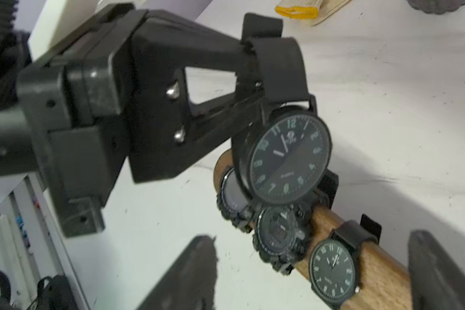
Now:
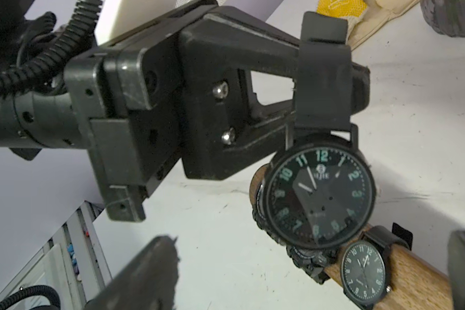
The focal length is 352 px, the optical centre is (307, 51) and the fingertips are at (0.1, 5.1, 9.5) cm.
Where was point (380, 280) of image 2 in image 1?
[349, 280]
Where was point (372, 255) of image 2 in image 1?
[342, 254]
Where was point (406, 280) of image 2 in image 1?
[375, 280]
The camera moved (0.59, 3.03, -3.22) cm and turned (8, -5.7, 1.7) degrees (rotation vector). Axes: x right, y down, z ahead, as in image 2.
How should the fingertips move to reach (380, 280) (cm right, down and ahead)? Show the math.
Match in image 1: (349, 280)
Lens distortion: small
With the camera's turn undone = (349, 280) rotated by (-8, 5.7, -1.7) degrees = (401, 361)
Shift in y = 361 - 280 = 81 px
Pixels from centre = 361 - 51 = 310 px
Depth = (focal length * move down - pixels from centre * move ahead) / shift = (352 * 3.03 - 310 * (-3.22)) / 81 = (1066.56 - (-998.2)) / 81 = 2064.76 / 81 = 25.5 cm
Right of the camera: about 5.4 cm
Down from the camera: about 15.5 cm
Offset = (right, down, depth) - fingertips = (5.4, 15.5, 25.5) - (0.1, 5.1, 9.5) = (5.3, 10.4, 16.0) cm
Between the fingers? no
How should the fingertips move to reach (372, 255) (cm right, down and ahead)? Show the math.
Match in image 1: (342, 254)
Lens distortion: small
With the camera's turn undone = (342, 254) rotated by (-8, 5.7, -1.7) degrees = (391, 328)
Shift in y = 328 - 255 = 73 px
Pixels from centre = 328 - 51 = 277 px
Depth = (focal length * move down - pixels from centre * move ahead) / shift = (352 * 3.03 - 277 * (-3.22)) / 73 = (1066.56 - (-891.94)) / 73 = 1958.5 / 73 = 26.8 cm
Right of the camera: about 5.0 cm
Down from the camera: about 14.5 cm
Offset = (right, down, depth) - fingertips = (5.0, 14.5, 26.8) - (0.1, 5.1, 9.5) = (4.9, 9.4, 17.3) cm
Between the fingers? no
